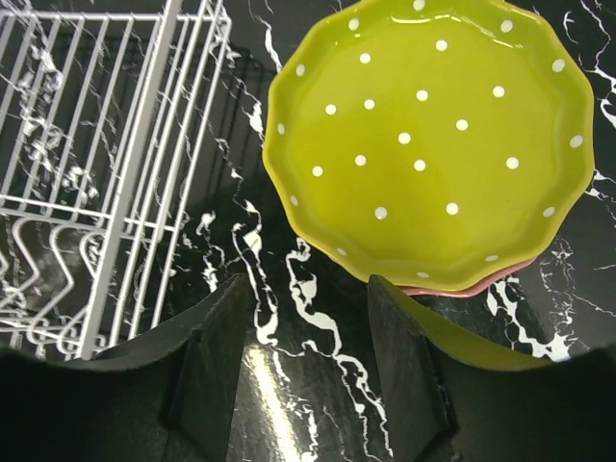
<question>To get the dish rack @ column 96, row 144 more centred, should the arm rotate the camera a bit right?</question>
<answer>no</answer>
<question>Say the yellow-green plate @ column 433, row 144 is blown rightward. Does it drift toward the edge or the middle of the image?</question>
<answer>the edge</answer>
